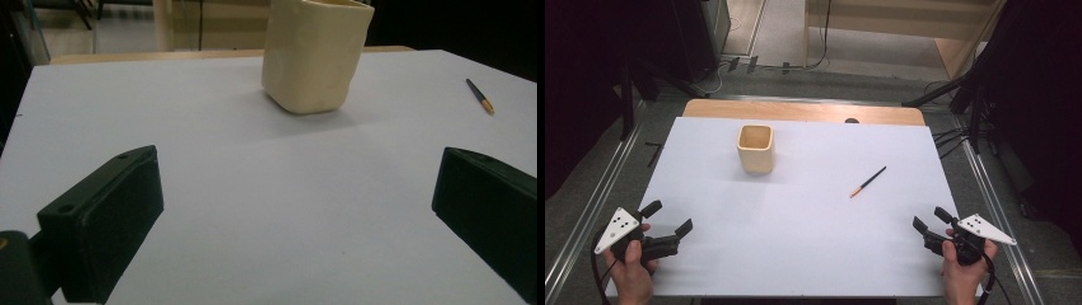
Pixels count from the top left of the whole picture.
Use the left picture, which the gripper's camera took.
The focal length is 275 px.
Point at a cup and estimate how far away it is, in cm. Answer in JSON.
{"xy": [315, 53], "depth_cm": 25.5}
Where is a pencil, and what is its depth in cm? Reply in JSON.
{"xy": [479, 95], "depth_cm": 41.5}
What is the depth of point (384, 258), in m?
0.17
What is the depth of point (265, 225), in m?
0.18
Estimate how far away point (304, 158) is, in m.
0.24
